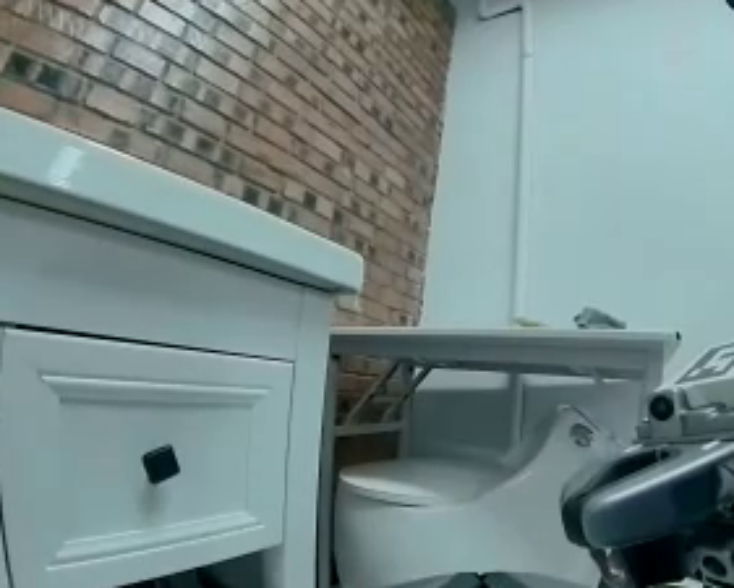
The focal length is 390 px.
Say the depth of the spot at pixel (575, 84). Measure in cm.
It's 126.4 cm away.
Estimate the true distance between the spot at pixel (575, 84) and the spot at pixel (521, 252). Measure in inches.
Roughly 27.1 in in a straight line.
